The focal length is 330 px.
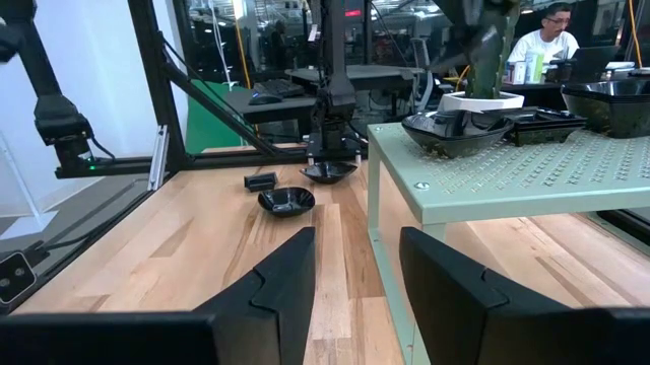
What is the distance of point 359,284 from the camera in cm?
35.9

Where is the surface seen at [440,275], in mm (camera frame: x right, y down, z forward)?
(26, 21, 76)

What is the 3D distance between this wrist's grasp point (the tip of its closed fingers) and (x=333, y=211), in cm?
41.5

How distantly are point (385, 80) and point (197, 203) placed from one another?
0.995 meters

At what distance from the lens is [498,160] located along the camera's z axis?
0.830ft

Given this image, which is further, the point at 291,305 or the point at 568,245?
the point at 568,245

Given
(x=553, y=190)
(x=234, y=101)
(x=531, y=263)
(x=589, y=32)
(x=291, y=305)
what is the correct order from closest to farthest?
1. (x=291, y=305)
2. (x=553, y=190)
3. (x=531, y=263)
4. (x=234, y=101)
5. (x=589, y=32)

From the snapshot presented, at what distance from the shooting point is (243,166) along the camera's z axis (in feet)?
2.476

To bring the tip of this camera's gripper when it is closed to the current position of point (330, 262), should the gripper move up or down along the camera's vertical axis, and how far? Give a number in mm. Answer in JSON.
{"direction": "down", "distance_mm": 75}

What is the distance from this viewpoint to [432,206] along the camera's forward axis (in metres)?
0.190

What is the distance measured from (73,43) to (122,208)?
2648 millimetres

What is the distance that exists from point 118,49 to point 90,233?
294.5cm

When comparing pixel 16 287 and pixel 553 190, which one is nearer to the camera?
pixel 553 190

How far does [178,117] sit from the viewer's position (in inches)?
28.53

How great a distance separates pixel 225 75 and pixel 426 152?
3569 mm

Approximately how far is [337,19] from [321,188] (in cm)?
31.1

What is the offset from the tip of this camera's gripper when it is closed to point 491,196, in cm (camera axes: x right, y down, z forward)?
(8.7, -1.1, 8.7)

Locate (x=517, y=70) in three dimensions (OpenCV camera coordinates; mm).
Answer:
(1553, -927, 2676)

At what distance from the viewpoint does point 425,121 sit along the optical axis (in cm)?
27.7

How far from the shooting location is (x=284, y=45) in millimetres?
3359

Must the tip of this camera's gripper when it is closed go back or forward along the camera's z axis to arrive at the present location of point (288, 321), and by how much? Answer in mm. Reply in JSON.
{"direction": "back", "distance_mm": 42}

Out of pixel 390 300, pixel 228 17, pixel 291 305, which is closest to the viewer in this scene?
pixel 291 305

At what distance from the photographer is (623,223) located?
0.424 meters

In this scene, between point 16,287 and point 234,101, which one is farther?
point 234,101

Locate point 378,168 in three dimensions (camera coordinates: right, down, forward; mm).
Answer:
(63, -19, 403)

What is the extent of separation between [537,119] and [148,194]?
64.6 centimetres

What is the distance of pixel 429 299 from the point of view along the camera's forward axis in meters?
0.082
